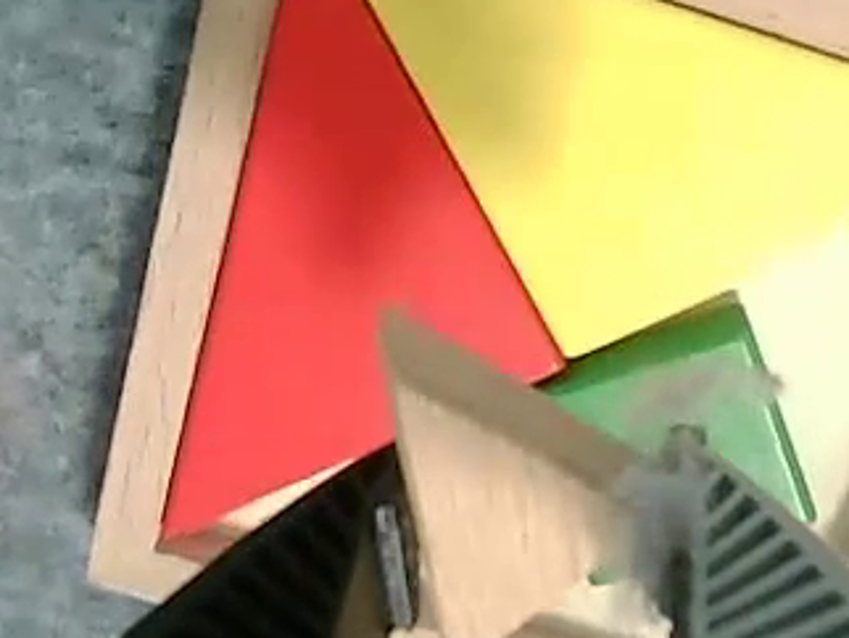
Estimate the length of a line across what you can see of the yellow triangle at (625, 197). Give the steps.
Physical span ~ 4.9 cm
Endpoints: (574, 354), (687, 10)
Span in pixels = sqrt((687 - 574)**2 + (354 - 10)**2) = 362 px
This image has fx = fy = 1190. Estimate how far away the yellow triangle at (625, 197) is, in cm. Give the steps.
Distance from the camera = focal length * physical span / span in pixels = 1190 * 4.9 / 362 = 16.1 cm
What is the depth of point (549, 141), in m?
0.155
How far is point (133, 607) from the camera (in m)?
0.203
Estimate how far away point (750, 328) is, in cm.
16.9
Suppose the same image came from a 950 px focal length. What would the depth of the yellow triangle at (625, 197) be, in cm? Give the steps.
Distance from the camera = focal length * physical span / span in pixels = 950 * 4.9 / 362 = 12.9 cm
